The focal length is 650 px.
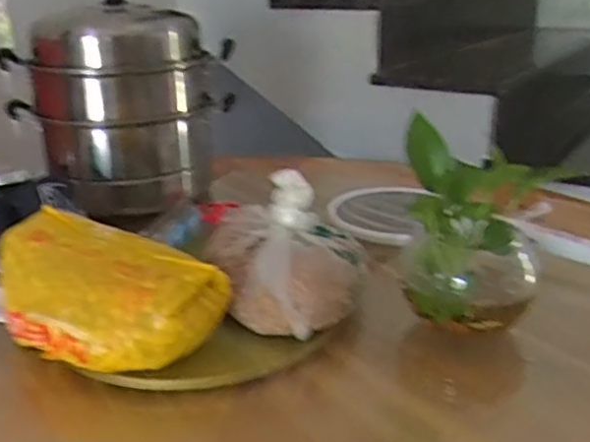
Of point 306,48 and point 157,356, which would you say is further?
point 306,48

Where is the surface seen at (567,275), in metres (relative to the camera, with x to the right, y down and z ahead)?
(0.360, 0.071, 0.867)

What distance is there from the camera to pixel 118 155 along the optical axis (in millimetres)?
1053

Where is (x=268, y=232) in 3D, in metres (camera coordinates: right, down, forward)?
(-0.031, 0.014, 0.784)

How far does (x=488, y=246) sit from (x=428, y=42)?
2.424 feet

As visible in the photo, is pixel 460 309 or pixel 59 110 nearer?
pixel 460 309

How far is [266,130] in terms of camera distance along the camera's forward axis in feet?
5.369

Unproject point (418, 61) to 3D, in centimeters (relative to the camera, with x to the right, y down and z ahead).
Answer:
(25.1, -32.4, 133.9)

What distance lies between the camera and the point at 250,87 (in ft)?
5.273

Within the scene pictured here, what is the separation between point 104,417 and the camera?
2.048 feet

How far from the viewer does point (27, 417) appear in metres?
0.640

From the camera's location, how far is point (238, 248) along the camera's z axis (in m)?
0.802

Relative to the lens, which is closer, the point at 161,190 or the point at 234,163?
the point at 161,190

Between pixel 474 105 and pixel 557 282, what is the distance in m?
0.453

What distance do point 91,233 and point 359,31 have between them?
0.849 m

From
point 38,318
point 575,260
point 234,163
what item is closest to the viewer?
point 38,318

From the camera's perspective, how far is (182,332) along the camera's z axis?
2.071ft

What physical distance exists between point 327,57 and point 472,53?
351 mm

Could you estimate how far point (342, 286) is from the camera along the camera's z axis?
70.8 centimetres

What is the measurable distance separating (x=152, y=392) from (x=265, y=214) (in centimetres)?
25.5

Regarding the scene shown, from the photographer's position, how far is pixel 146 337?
1.990 ft

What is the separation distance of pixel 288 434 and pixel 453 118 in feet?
2.757

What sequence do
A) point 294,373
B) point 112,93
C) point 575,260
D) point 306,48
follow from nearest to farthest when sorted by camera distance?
point 294,373
point 575,260
point 112,93
point 306,48
